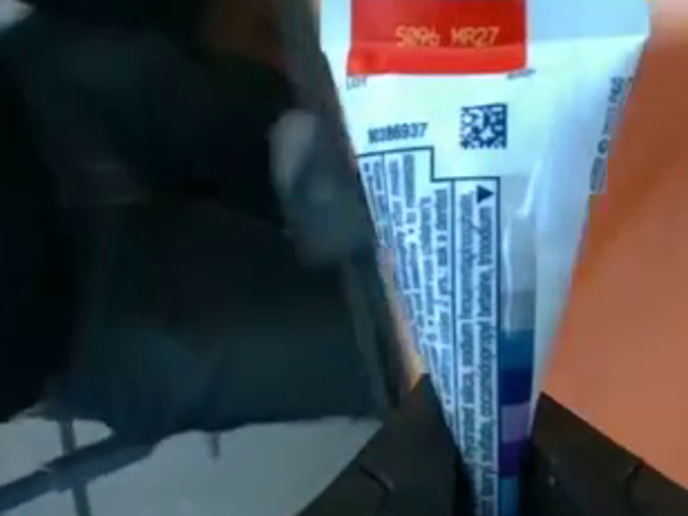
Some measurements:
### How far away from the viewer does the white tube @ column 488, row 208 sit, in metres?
0.074 metres.

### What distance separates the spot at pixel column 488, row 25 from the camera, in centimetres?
7.7 centimetres.

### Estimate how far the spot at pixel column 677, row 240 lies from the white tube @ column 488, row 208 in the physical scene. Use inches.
6.1 inches.

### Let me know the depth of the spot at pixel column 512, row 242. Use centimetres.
7.4 centimetres.

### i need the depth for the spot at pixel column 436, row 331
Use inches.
3.0 inches.

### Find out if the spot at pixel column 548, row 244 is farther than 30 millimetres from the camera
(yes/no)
Yes.

